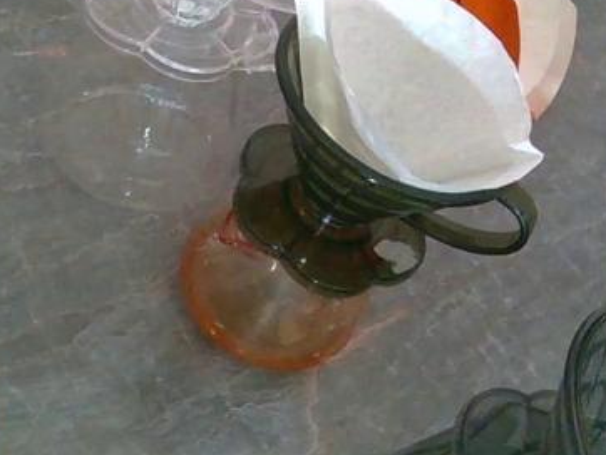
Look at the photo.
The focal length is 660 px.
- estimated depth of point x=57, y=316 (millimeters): 323
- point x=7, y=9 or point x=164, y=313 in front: point x=164, y=313
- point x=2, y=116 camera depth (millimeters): 370
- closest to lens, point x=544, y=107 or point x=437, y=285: point x=437, y=285
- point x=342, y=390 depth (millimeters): 361
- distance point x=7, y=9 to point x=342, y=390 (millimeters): 317
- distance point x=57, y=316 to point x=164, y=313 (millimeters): 53
